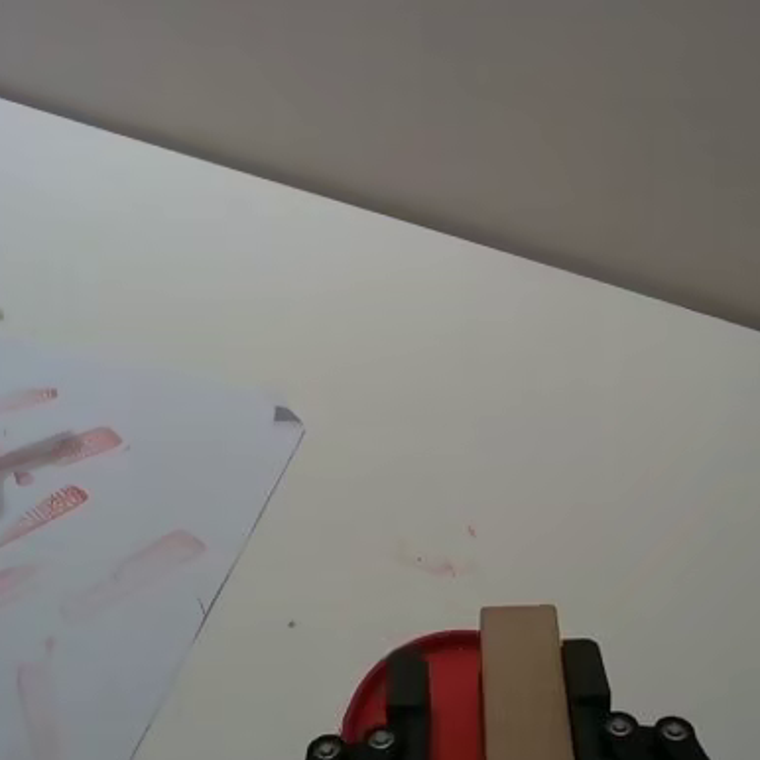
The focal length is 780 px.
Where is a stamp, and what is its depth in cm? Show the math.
Pixel: (522, 711)
Edges: (483, 719), (567, 716)
Apparent span = sqrt((567 - 483)^2 + (719 - 716)^2) = 84 px
Actual span: about 1.7 cm
Depth = focal length * actual span / apparent span = 780 * 1.7 / 84 = 15.8 cm
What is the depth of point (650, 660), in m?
0.24
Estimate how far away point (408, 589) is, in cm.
24.3
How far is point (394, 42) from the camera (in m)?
0.35
